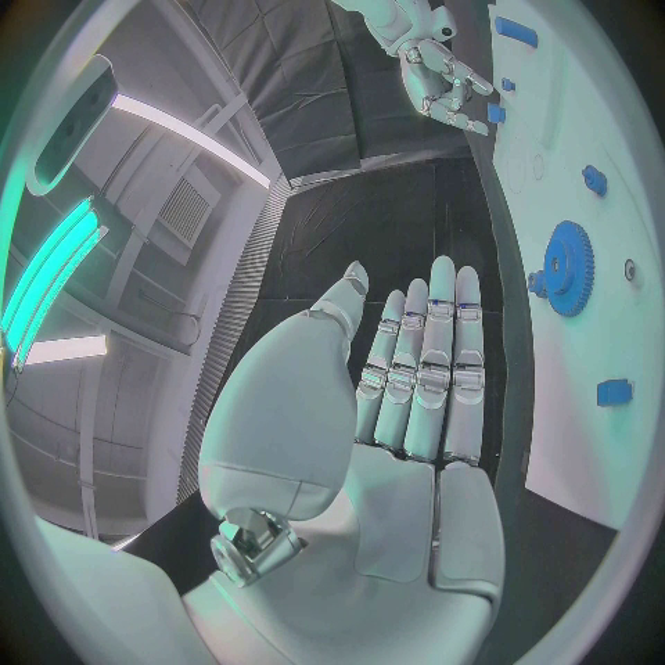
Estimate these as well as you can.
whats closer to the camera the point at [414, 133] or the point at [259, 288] point at [414, 133]
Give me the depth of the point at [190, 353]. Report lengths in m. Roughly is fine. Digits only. 1.4
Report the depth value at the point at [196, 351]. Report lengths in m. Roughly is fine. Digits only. 1.4
